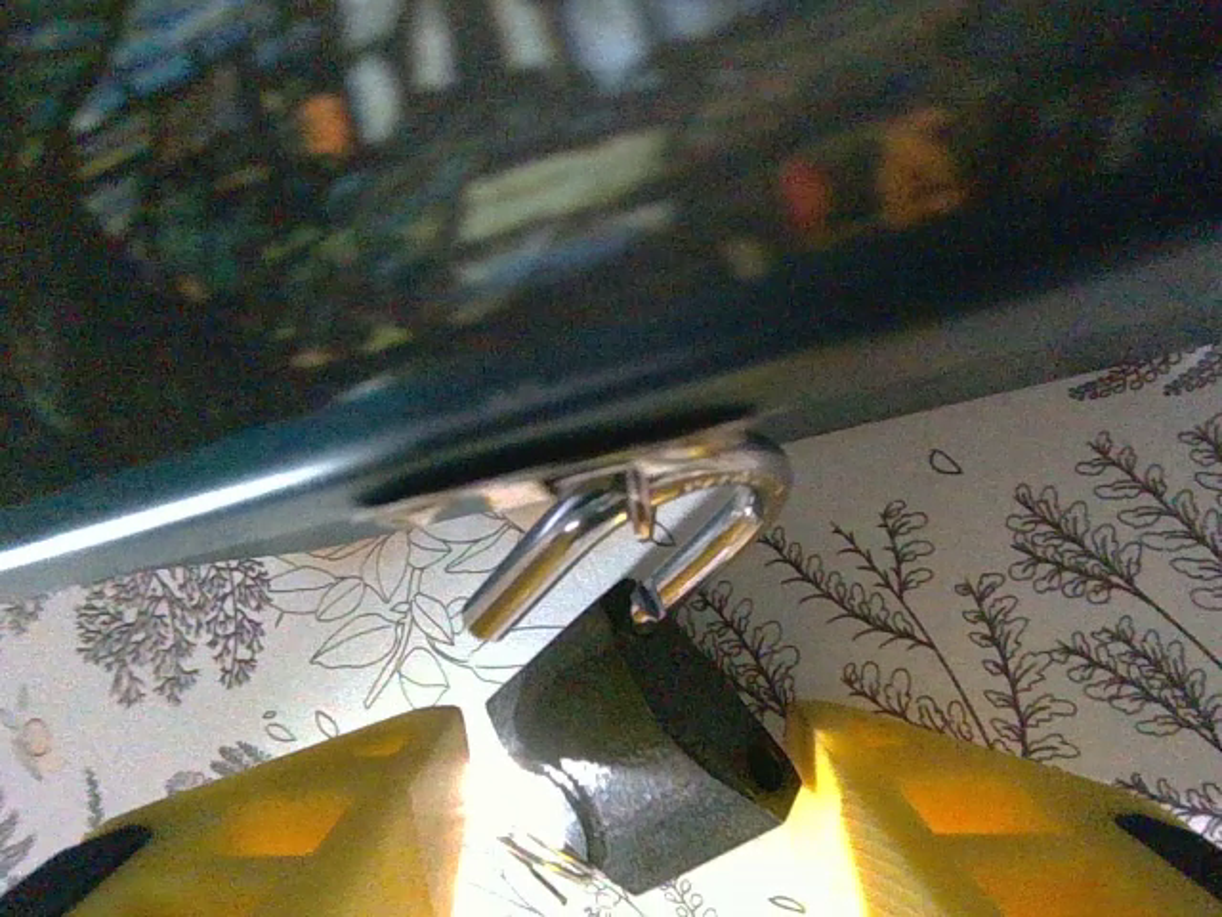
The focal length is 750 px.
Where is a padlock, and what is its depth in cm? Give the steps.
Position in the image: (646, 744)
Endpoints: (553, 638), (719, 855)
Size in the image = sqrt((719 - 553)**2 + (855 - 638)**2) = 273 px
Actual size ~ 3.4 cm
Distance from the camera = focal length * actual size / size in the image = 750 * 3.4 / 273 = 9.3 cm
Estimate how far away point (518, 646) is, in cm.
11.0
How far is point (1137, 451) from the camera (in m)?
0.09
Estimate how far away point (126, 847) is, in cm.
6.3
